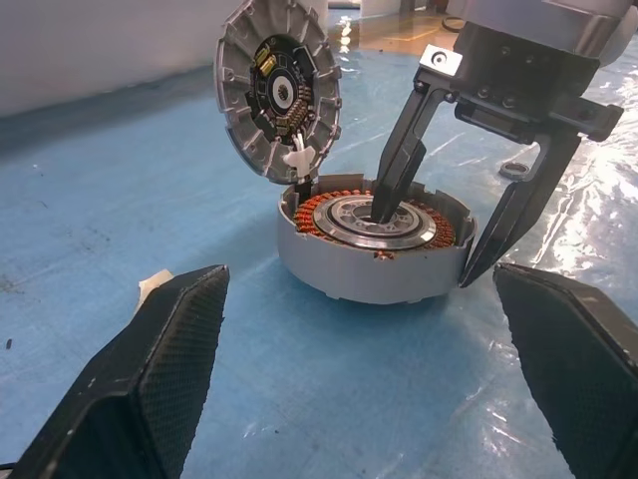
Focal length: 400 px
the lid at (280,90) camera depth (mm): 197
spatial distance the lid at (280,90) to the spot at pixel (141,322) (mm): 156
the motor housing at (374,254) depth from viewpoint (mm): 156
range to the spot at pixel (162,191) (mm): 297
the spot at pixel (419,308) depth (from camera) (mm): 181
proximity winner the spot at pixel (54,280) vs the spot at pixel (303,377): spot at pixel (303,377)
